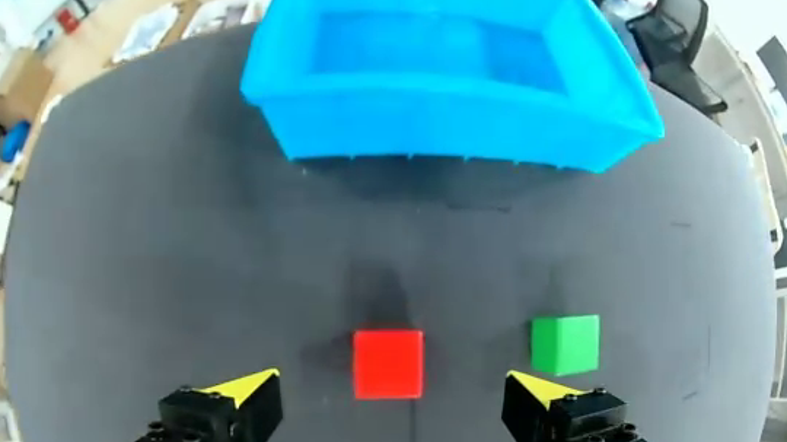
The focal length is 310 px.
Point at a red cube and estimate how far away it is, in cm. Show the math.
Location: (388, 361)
Edge pixels: (353, 364), (424, 364)
Apparent size = 424 - 353 = 71 px
Actual size ~ 3.1 cm
Depth = focal length * actual size / apparent size = 310 * 3.1 / 71 = 13.5 cm
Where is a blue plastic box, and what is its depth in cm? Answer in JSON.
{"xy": [446, 60], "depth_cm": 19.2}
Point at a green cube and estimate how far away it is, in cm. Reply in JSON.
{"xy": [566, 343], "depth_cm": 13.6}
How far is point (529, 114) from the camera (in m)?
0.13
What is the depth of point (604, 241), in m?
0.18
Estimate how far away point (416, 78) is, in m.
0.11
